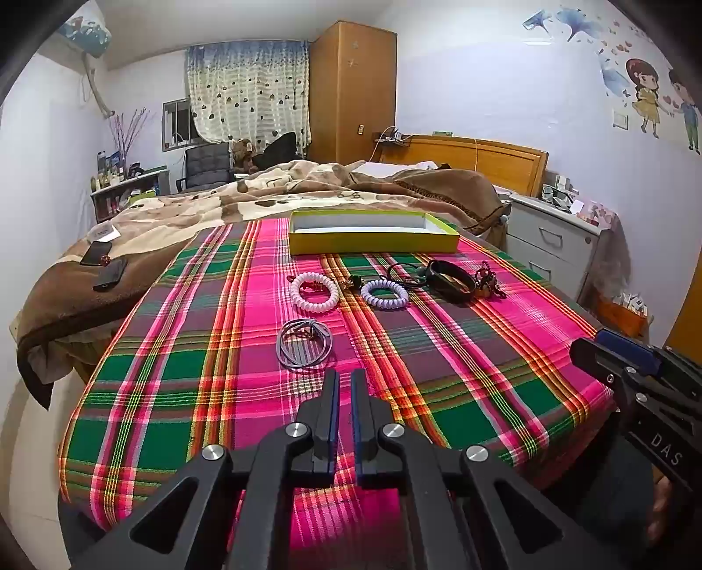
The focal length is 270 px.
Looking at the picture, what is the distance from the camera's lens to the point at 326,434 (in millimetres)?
78

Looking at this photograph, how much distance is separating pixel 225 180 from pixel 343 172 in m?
1.34

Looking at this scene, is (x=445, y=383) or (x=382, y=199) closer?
(x=445, y=383)

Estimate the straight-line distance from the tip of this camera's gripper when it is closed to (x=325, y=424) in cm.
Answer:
4.9

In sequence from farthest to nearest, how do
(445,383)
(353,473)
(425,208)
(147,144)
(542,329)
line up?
1. (147,144)
2. (425,208)
3. (542,329)
4. (445,383)
5. (353,473)

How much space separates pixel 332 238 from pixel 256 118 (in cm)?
266.7

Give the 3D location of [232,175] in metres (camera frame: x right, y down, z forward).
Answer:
(-1.070, -1.217, 2.129)

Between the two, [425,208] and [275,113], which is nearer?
[425,208]

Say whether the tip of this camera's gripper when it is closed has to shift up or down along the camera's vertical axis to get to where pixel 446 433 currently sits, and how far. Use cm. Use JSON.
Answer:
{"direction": "down", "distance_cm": 4.7}

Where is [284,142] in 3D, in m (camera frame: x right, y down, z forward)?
(-0.646, -1.674, 2.325)

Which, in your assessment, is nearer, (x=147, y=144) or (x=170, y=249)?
(x=170, y=249)

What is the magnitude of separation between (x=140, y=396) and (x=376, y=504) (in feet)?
0.61

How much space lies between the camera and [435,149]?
5.219ft

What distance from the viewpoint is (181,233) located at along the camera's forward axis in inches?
26.58

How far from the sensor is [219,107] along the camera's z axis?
1887mm

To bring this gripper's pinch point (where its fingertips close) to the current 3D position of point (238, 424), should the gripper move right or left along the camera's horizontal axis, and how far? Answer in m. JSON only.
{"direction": "left", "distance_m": 0.070}

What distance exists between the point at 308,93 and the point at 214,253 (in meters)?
2.73

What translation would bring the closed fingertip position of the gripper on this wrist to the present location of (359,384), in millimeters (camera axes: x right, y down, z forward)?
(5, -2, -22)

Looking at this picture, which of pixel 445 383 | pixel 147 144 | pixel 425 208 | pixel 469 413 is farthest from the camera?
pixel 147 144

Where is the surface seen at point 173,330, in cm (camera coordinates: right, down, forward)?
(-17.6, 2.4, 23.0)

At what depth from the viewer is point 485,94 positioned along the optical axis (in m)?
1.13

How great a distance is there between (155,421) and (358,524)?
0.484 ft

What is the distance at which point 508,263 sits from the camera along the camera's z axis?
0.41 metres

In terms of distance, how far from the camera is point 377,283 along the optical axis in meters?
0.31

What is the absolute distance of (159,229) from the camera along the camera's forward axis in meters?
0.68

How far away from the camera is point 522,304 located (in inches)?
11.64

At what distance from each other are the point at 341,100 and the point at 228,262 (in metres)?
2.11
